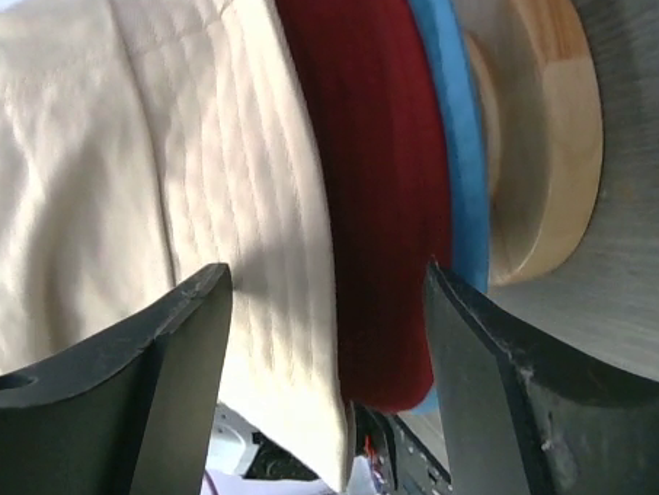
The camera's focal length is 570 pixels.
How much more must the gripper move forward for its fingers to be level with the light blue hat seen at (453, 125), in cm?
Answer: 2 centimeters forward.
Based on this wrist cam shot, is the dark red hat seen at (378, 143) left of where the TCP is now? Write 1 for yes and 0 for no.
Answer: 0
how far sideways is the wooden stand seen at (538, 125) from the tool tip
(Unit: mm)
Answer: My estimate is 75 millimeters right.
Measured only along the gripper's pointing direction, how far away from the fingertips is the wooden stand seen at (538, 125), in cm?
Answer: The wooden stand seen at (538, 125): 7 centimeters.
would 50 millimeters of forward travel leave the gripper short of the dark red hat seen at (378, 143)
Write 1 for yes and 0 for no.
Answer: 0
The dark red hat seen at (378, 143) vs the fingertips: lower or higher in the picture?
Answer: The dark red hat seen at (378, 143) is higher in the picture.
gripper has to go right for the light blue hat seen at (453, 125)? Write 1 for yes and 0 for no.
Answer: 1
